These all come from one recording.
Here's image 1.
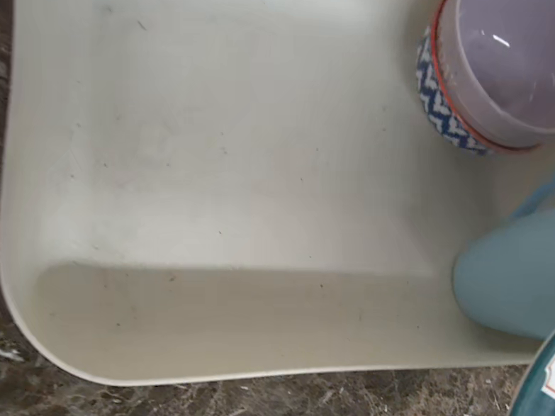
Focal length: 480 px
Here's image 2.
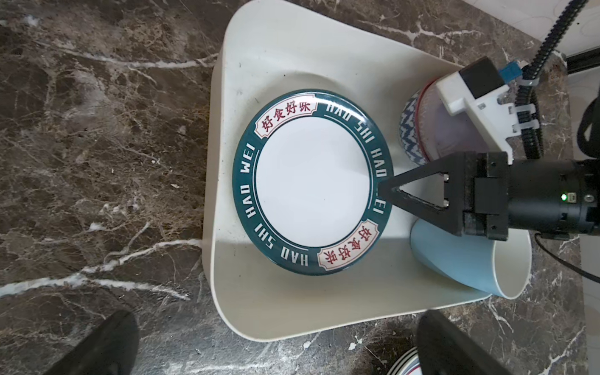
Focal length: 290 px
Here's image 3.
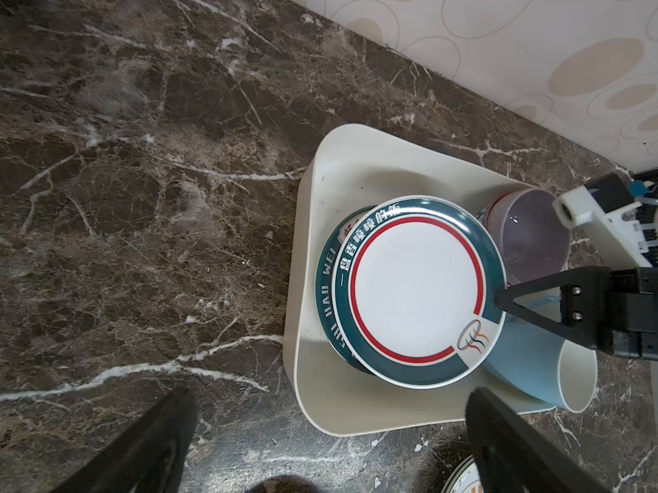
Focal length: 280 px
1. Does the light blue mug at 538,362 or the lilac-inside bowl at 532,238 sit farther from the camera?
lilac-inside bowl
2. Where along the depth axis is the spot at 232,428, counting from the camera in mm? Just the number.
261
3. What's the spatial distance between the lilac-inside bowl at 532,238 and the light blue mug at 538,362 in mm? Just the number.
152
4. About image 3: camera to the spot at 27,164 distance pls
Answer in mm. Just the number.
224
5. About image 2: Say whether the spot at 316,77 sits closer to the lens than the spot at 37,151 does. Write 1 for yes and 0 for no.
0
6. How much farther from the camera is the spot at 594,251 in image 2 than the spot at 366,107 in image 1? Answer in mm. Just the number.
316
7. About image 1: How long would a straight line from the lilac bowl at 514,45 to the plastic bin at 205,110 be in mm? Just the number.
226
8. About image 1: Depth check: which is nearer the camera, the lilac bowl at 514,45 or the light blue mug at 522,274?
light blue mug
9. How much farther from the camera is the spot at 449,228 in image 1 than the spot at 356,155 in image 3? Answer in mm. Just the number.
57
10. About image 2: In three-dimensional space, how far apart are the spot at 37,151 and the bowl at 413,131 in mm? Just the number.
361
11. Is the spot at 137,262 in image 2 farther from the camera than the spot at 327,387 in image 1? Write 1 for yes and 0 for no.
0
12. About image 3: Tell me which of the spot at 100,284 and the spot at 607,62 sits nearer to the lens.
spot at 100,284
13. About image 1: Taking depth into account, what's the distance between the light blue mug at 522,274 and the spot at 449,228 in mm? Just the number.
81
